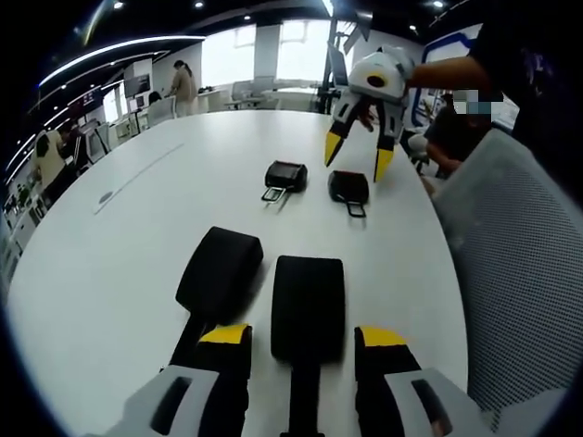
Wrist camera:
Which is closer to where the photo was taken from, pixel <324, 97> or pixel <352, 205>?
Pixel <352, 205>
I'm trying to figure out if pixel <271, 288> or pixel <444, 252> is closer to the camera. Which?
Pixel <271, 288>
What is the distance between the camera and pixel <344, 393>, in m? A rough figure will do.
0.09 meters
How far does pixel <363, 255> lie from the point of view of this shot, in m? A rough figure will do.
0.19 meters
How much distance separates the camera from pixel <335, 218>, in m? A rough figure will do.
0.23 meters
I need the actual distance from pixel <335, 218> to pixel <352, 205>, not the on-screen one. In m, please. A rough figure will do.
0.04 meters
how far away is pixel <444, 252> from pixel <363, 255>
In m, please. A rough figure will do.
0.12 meters
